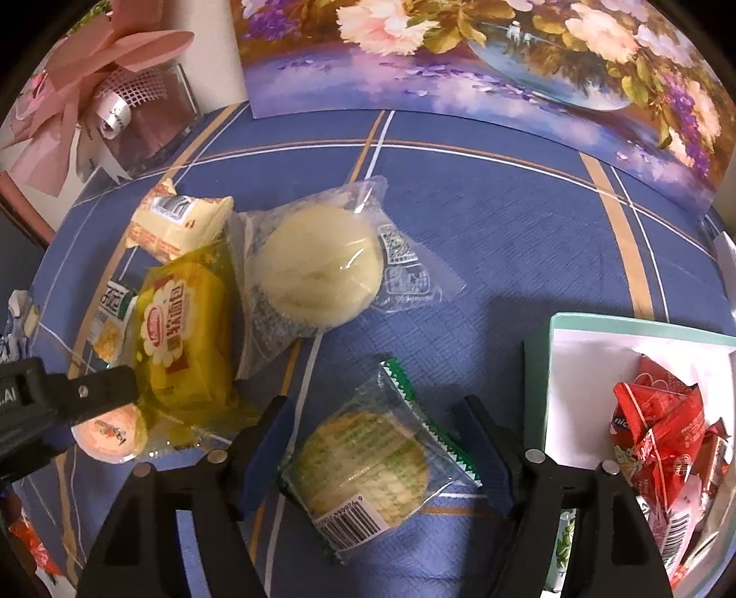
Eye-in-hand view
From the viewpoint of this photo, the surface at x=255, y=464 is 7.4 cm away.
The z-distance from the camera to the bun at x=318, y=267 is 11.1 cm.
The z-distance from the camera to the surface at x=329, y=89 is 20.4 cm.
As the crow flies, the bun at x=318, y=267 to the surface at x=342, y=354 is 4.3 cm.
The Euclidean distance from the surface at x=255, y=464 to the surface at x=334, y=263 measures 7.9 cm.
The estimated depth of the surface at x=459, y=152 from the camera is 18.3 cm.
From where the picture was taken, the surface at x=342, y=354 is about 13.2 cm away.
